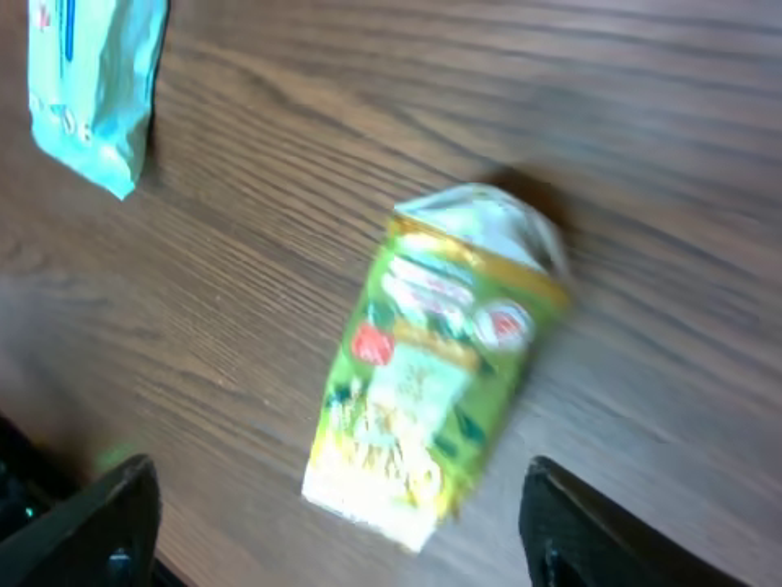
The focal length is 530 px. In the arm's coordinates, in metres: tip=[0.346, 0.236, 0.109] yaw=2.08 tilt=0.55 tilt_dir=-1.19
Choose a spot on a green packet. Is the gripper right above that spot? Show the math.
Green packet: pixel (463, 299)
Where the gripper would land: (461, 344)
Gap right in the image ≈ 0.000 m
Gap up in the image ≈ 0.014 m
Image right, in the arm's axes = (cos(yaw), sin(yaw)) = (cos(2.08), sin(2.08)) = (-0.487, 0.873)
Image up, in the arm's axes = (-sin(yaw), cos(yaw)) = (-0.873, -0.487)
Move = gap right * image right + gap up * image up = 0.000 * (-0.487, 0.873) + 0.014 * (-0.873, -0.487) = (-0.012, -0.007) m
Goal = tip + move = (0.346, 0.236) + (-0.012, -0.007) = (0.334, 0.229) m
Distance to move = sqrt((-0.012)^2 + (-0.007)^2) = 0.014 m
Lined up (within 0.02 m)? 0.014 < 0.02, so yes
